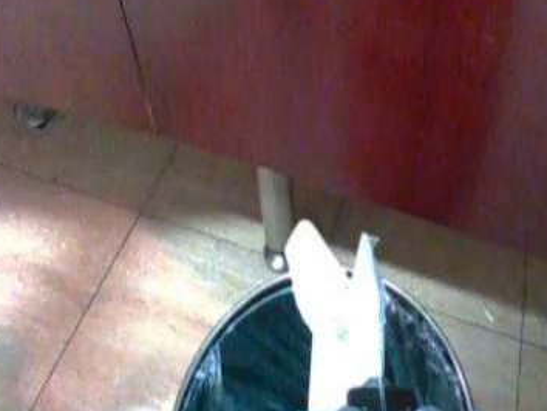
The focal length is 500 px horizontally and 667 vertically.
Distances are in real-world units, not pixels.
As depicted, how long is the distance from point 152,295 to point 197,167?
0.19 meters

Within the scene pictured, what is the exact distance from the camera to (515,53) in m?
0.39

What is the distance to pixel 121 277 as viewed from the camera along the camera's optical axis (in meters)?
0.81

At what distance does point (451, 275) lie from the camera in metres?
0.72

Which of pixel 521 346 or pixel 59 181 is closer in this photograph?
pixel 521 346

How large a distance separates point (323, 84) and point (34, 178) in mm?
622

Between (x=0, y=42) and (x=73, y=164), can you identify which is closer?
(x=0, y=42)

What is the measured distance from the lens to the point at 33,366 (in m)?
0.75

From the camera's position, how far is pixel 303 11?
1.504 ft

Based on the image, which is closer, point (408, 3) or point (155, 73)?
point (408, 3)

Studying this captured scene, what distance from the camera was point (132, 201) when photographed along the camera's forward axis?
2.881 feet

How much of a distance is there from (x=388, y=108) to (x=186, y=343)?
1.381 ft

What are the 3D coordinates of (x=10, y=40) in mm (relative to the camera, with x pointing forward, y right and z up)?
(642, -300, 142)

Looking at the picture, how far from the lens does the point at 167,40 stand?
546mm

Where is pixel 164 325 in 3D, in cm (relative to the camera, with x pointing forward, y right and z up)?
(76.2, -15.6, -13.3)

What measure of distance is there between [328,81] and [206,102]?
0.15m

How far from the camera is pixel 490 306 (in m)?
0.69
